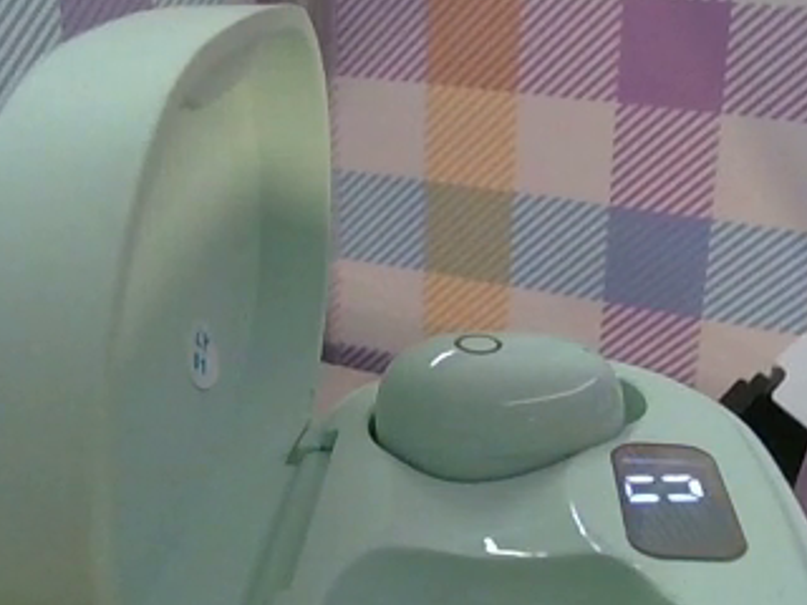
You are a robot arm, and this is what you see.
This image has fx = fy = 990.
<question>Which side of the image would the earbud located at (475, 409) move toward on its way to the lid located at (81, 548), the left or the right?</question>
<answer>left</answer>
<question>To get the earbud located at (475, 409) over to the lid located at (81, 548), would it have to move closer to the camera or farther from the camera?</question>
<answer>closer</answer>
